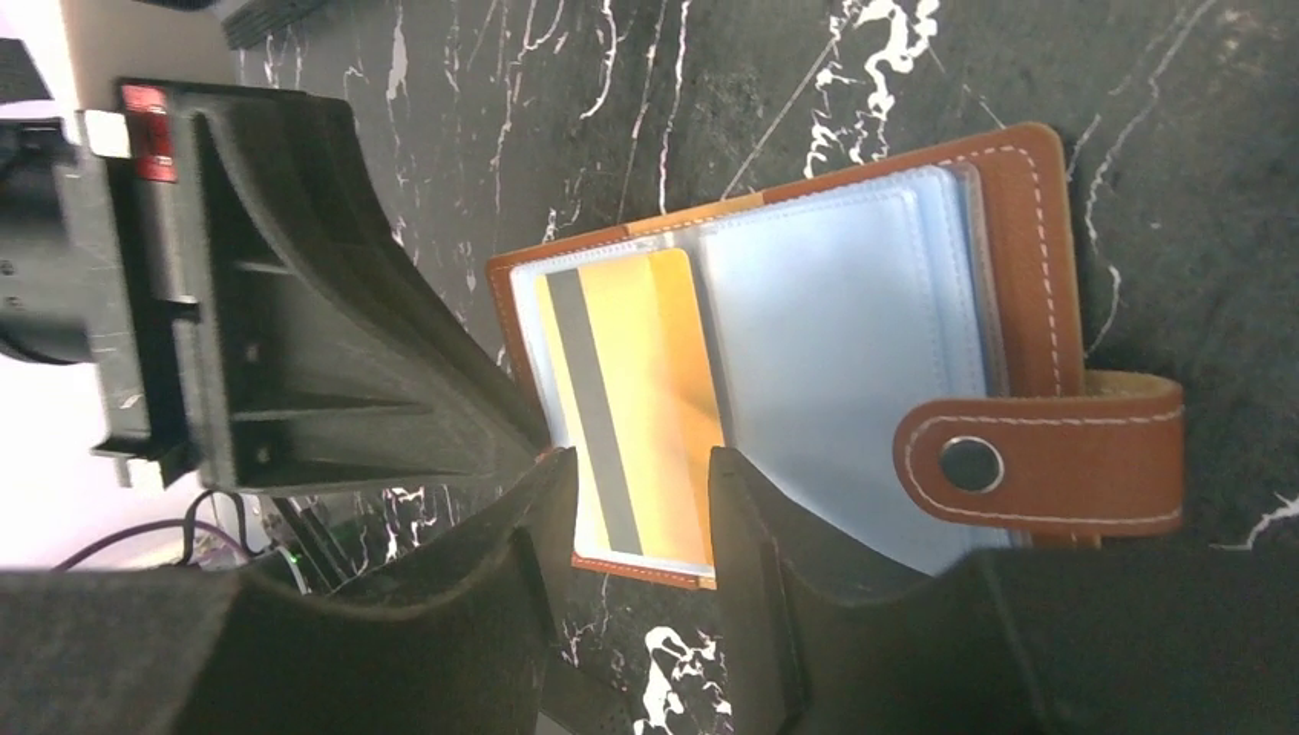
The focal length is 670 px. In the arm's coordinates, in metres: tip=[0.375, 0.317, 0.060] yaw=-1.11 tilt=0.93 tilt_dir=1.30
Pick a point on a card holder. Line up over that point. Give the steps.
Card holder: at (1034, 458)
Where the gripper would land: (694, 421)
Offset right in the image ≈ 0.079 m
Offset up in the image ≈ 0.020 m (measured in the arm's xy plane; from this camera angle, the point appears below the landing spot)
Image right, in the arm's axes = (cos(yaw), sin(yaw)) = (cos(-1.11), sin(-1.11)) = (0.445, -0.896)
Image up, in the arm's axes = (-sin(yaw), cos(yaw)) = (0.896, 0.445)
Move = offset right · image right + offset up · image up = 0.079 · (0.445, -0.896) + 0.020 · (0.896, 0.445) = (0.053, -0.062) m
Target = tip + move = (0.375, 0.317) + (0.053, -0.062) = (0.428, 0.255) m
Distance to move = √(0.053² + (-0.062)²) = 0.082 m
Lined up before moving (within 0.02 m)? 0.082 ≥ 0.02, so no
